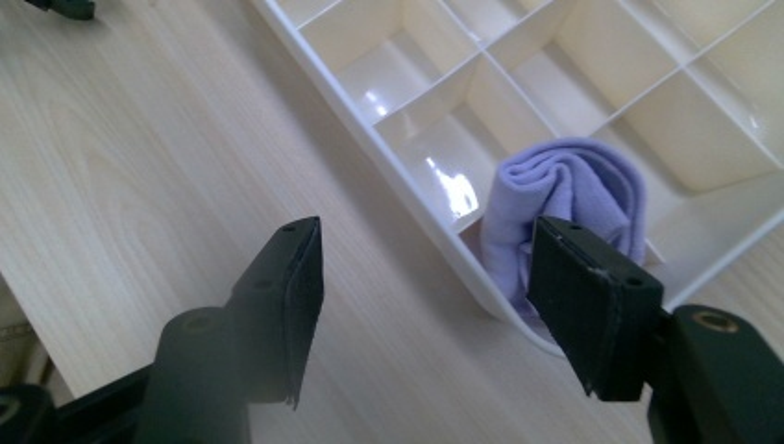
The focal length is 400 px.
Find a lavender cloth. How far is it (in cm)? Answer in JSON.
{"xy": [566, 180], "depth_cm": 14.0}
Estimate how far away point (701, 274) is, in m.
0.128
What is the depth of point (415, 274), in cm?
20.5
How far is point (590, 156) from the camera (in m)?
0.143
